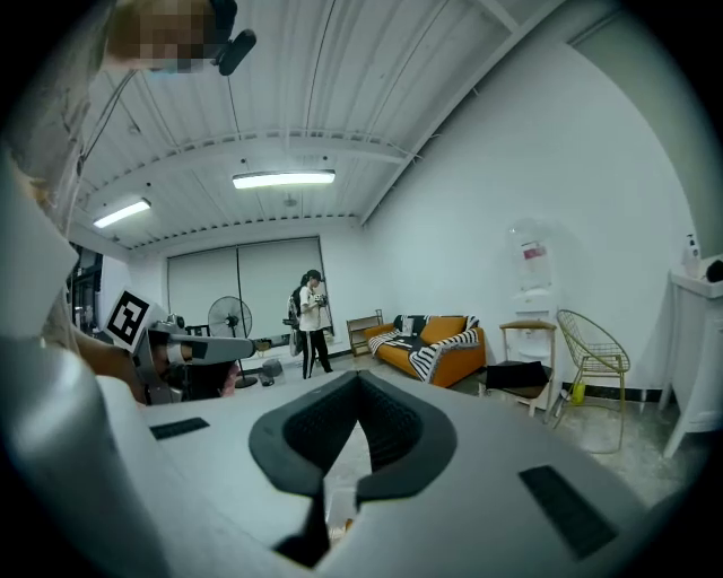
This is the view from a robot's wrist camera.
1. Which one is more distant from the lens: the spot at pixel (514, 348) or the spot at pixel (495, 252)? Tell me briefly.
I think the spot at pixel (495, 252).
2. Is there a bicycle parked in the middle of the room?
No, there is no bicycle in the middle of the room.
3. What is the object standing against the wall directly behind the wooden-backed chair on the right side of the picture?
A white water dispenser.
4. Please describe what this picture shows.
The picture shows a fisheye view, past the dark jaws of a gripper, of a white-walled room with an orange sofa, chairs, a standing fan, a person standing in the background, and another person partly visible at the left.
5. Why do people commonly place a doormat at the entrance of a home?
People place a doormat at the entrance so that dirt and moisture can be wiped from shoes before entering.
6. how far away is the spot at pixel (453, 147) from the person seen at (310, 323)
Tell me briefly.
Roughly 268 cm in a straight line.
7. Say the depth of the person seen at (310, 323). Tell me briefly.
About 217 cm from the camera.
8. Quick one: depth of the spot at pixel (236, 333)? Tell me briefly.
It's roughly 229 cm from the lens.
